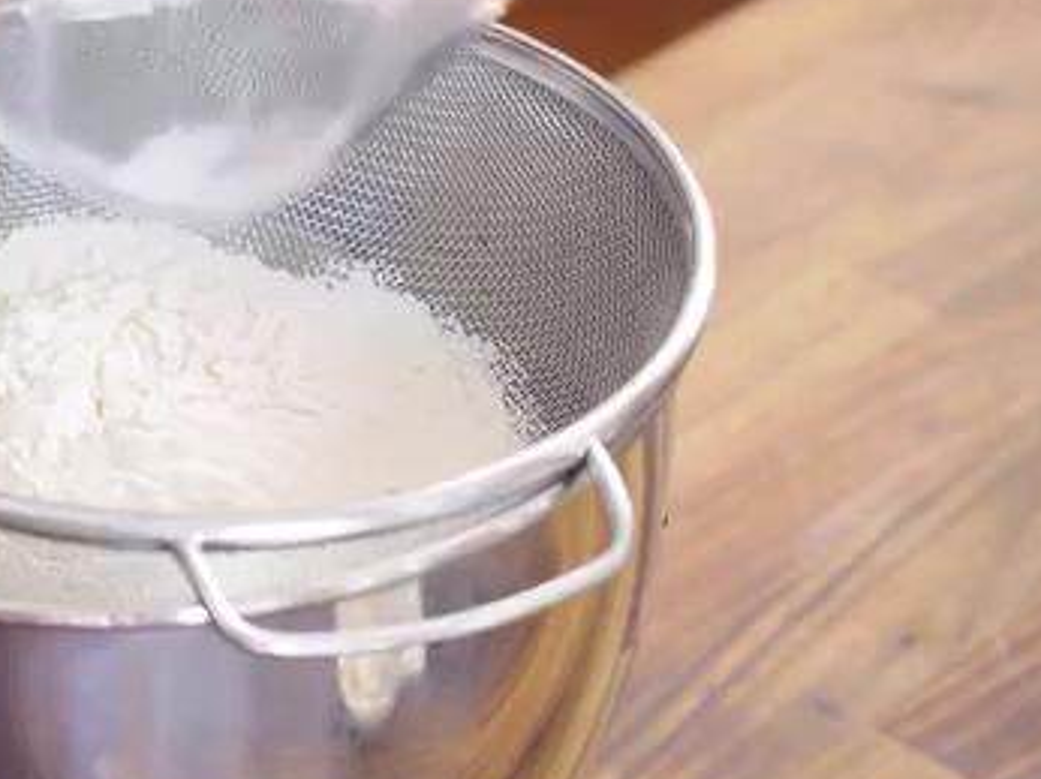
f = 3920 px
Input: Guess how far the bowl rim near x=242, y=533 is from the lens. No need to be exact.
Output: 720 mm
